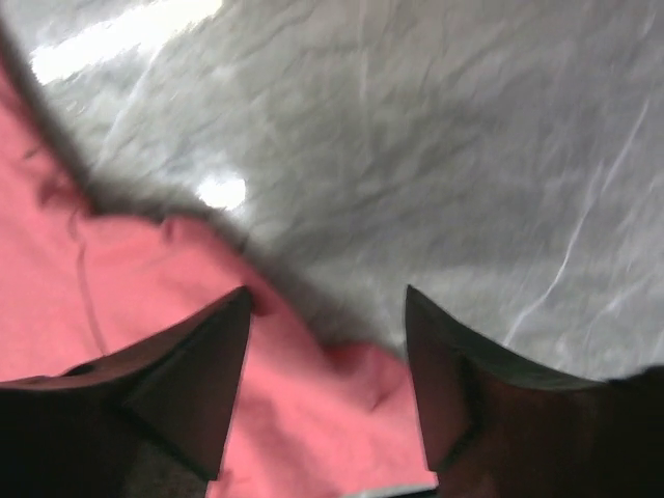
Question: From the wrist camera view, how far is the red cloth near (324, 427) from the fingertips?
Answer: Approximately 0.094 metres

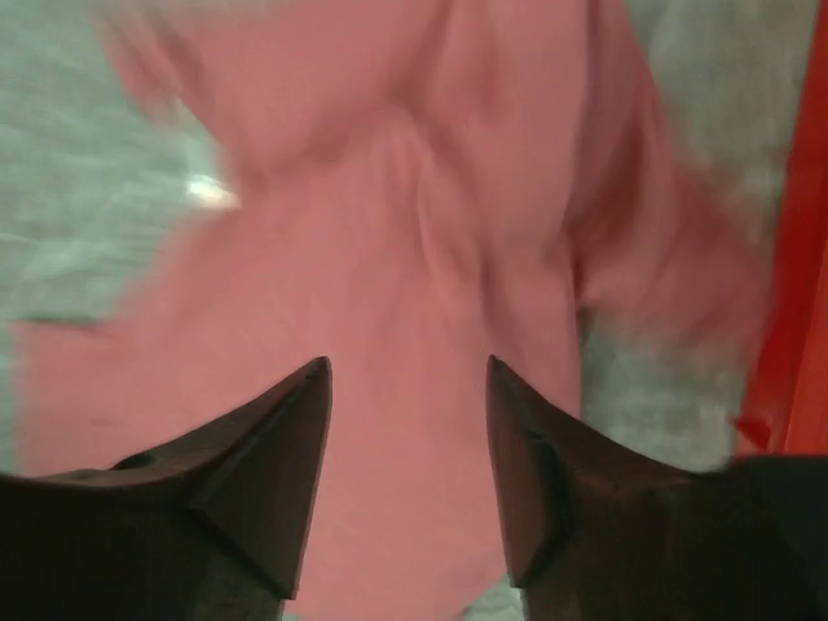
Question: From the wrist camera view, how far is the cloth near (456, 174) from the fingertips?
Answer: Approximately 0.174 metres

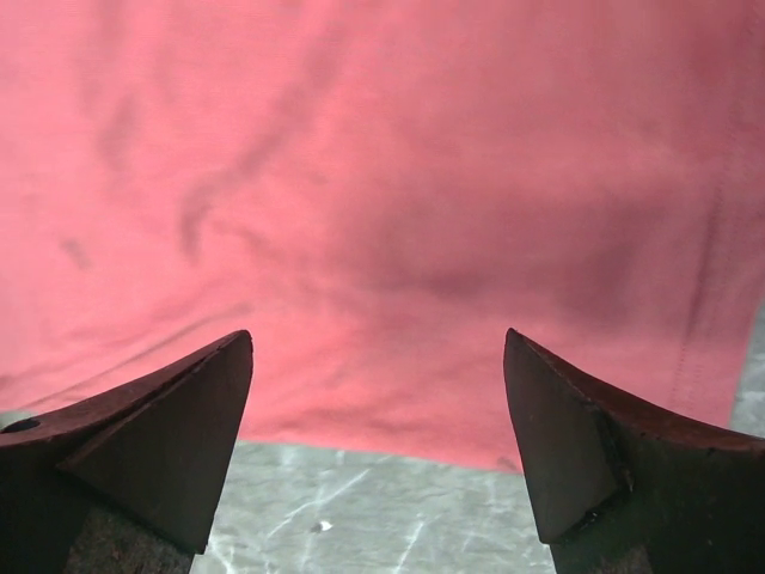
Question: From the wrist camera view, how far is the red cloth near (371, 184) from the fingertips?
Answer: Approximately 0.057 metres

